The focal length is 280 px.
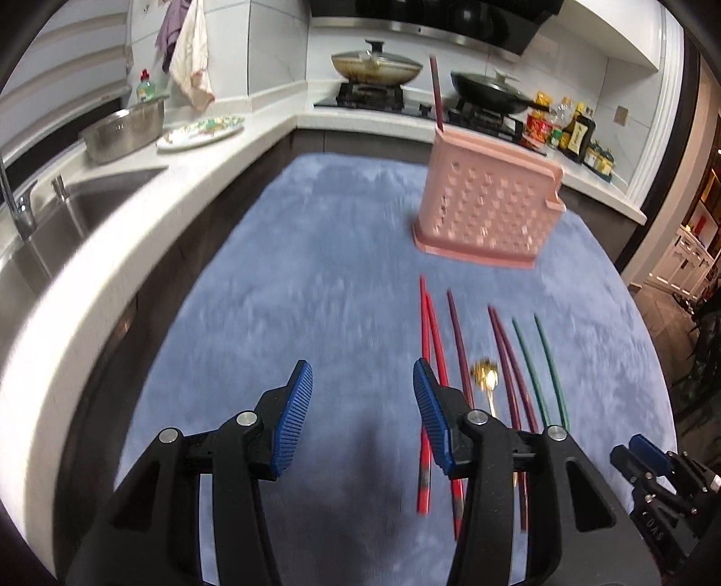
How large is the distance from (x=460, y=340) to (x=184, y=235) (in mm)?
366

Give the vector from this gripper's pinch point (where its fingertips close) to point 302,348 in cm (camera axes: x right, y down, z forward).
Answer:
(-5.1, 1.4, 10.7)

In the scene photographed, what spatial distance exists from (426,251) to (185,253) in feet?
1.08

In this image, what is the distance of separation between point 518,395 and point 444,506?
126 mm

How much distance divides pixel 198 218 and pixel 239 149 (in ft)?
0.48

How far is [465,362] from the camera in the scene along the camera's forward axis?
0.780ft

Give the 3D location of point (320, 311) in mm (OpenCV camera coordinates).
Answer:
(-39, 18, 266)

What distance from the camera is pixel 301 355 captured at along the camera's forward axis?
0.23 metres

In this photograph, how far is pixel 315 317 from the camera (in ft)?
0.85

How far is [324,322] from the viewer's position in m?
0.26

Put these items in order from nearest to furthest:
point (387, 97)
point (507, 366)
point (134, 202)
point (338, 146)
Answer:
point (507, 366), point (134, 202), point (338, 146), point (387, 97)

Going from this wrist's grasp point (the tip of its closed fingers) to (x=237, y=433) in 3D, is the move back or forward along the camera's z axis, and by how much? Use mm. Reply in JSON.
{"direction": "back", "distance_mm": 64}

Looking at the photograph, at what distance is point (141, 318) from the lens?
0.24 metres

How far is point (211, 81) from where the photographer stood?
0.52m

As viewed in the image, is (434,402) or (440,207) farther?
(440,207)

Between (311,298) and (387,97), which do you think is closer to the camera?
(311,298)

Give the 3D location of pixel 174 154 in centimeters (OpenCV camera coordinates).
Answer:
(-35.5, -26.2, 39.0)

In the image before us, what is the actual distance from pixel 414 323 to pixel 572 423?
8.08 inches

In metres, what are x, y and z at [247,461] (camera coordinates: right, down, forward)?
(-0.030, 0.045, 0.059)

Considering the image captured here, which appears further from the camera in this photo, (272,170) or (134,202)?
(272,170)

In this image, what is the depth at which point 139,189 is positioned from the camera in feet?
0.96

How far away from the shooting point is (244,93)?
565 millimetres

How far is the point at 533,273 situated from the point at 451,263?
0.434ft

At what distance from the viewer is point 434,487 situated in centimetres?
16.6

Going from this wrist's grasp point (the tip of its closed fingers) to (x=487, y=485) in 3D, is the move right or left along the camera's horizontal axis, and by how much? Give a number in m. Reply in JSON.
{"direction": "right", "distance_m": 0.030}

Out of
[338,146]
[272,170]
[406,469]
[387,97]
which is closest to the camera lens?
[406,469]

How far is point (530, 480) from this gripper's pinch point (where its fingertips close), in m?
0.09
